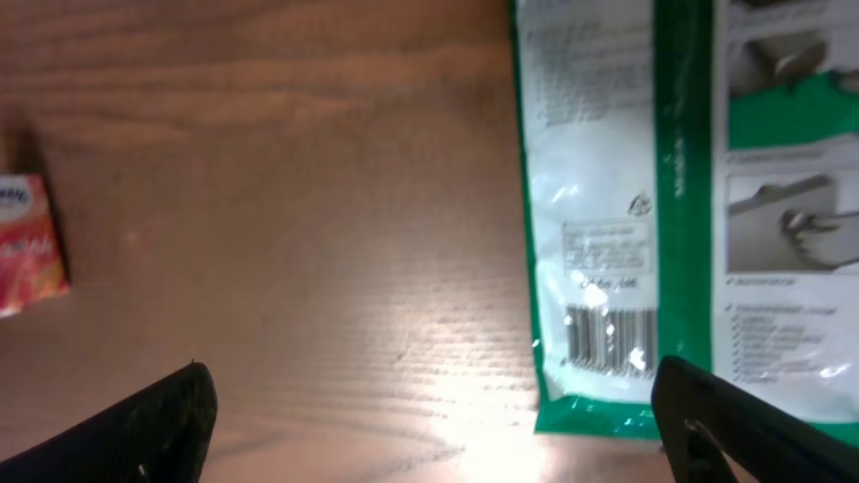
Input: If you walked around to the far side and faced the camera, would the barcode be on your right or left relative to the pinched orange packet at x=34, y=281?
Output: left
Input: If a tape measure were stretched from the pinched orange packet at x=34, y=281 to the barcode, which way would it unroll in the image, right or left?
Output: right
